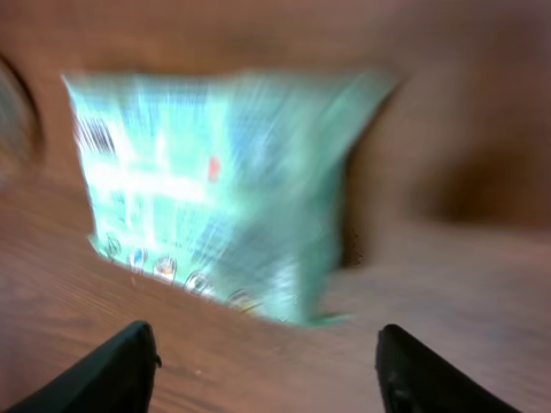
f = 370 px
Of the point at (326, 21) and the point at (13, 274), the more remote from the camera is the point at (13, 274).
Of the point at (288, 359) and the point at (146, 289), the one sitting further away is the point at (146, 289).
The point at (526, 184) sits 101 millimetres from the camera.
